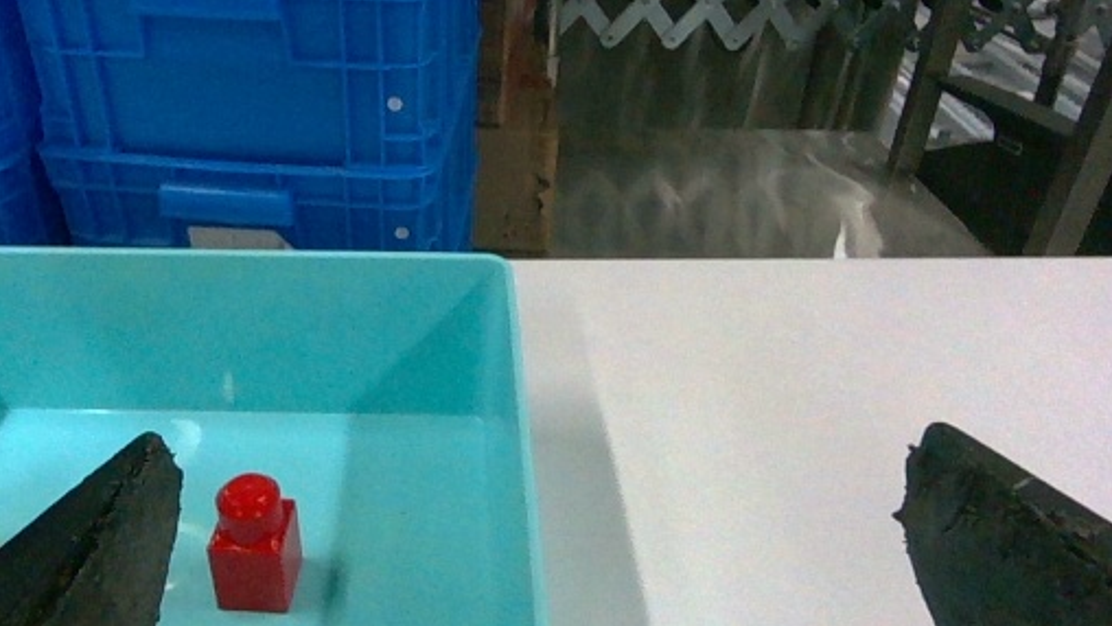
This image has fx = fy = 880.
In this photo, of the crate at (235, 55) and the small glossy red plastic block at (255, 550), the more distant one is the crate.
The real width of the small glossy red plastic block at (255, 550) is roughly 36 mm.
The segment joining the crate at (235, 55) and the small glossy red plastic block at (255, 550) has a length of 386 mm.
